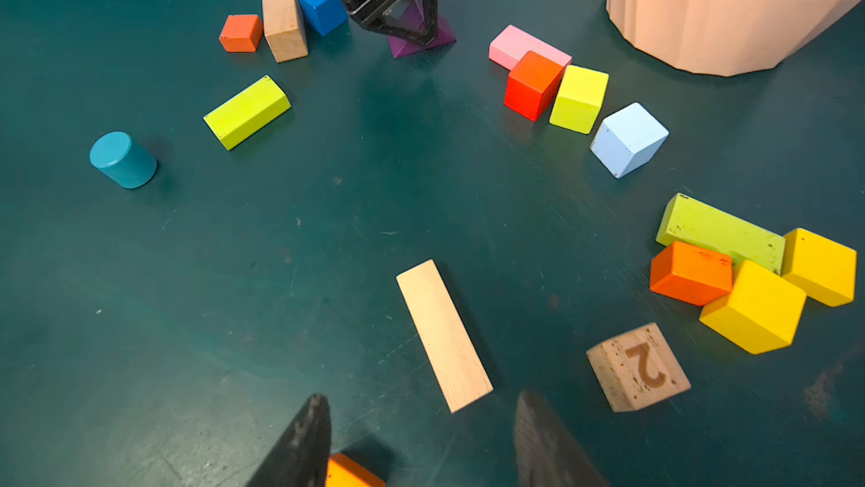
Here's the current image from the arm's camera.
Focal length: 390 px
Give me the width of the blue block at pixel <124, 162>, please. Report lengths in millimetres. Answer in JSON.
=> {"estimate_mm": 28}
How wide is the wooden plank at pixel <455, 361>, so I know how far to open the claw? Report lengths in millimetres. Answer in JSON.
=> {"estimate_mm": 25}
